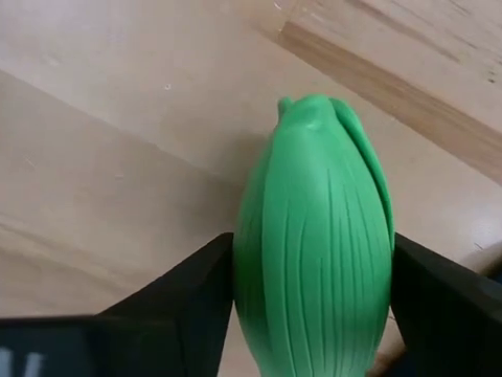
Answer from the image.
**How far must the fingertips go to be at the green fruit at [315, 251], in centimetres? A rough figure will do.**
3 centimetres

